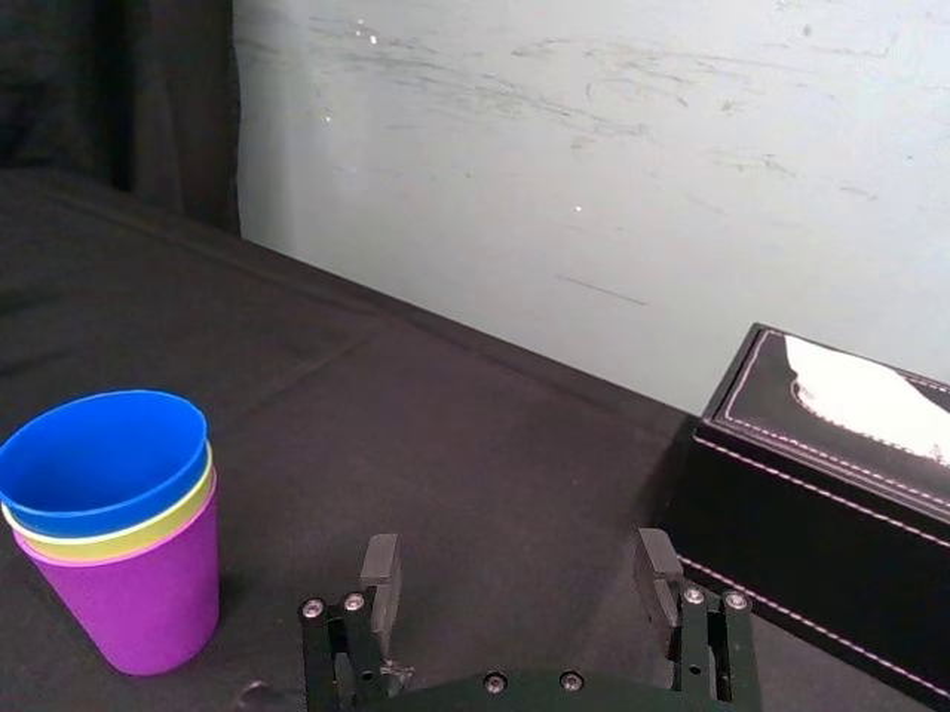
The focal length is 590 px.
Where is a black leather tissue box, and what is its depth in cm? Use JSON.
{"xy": [809, 500], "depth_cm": 24.9}
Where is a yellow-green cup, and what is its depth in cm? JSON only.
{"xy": [123, 542], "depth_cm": 18.5}
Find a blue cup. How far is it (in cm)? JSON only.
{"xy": [97, 466], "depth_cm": 22.4}
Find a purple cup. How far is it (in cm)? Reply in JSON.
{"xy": [143, 604], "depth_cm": 20.3}
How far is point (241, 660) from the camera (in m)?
0.244
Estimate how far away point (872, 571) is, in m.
0.247
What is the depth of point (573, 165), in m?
0.662
